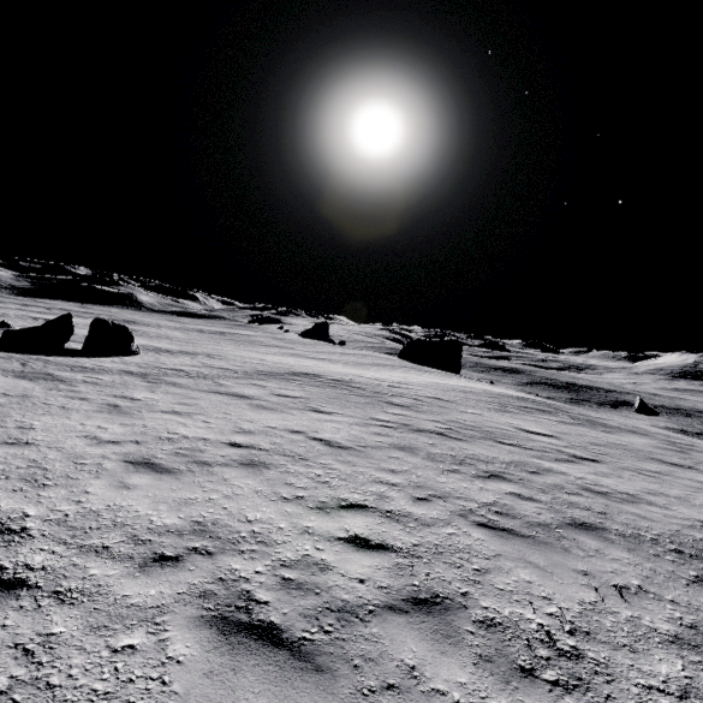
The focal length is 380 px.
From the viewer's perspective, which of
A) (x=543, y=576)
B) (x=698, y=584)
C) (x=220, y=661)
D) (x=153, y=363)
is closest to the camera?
(x=220, y=661)

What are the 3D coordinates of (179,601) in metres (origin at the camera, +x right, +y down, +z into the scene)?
(-1.56, 2.29, 3.42)

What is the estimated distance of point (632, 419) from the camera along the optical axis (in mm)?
74900

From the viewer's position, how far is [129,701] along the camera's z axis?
247 cm

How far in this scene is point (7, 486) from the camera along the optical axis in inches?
198

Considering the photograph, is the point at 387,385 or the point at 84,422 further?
the point at 387,385

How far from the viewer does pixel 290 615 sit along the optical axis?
3.43 m

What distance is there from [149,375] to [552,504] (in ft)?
50.2

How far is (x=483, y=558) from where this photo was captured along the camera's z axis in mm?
4916

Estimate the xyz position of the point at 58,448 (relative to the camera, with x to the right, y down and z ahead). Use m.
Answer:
(-5.01, 1.69, 6.50)

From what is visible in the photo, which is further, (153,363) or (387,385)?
(387,385)

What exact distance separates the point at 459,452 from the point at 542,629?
6.25 m

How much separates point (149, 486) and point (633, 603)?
6.50 metres

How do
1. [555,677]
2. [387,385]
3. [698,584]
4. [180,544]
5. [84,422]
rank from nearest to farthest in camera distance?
1. [555,677]
2. [180,544]
3. [698,584]
4. [84,422]
5. [387,385]

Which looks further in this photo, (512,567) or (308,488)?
(308,488)

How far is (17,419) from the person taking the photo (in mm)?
7722

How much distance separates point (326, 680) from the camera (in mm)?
2836

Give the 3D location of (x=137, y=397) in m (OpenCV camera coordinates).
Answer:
(-6.37, 1.40, 11.38)

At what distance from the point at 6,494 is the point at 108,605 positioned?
2.78 metres

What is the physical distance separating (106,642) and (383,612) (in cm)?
235

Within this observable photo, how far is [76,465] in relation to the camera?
19.5ft

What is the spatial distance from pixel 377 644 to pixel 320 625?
529 millimetres

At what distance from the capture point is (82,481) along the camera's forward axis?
5.45 m
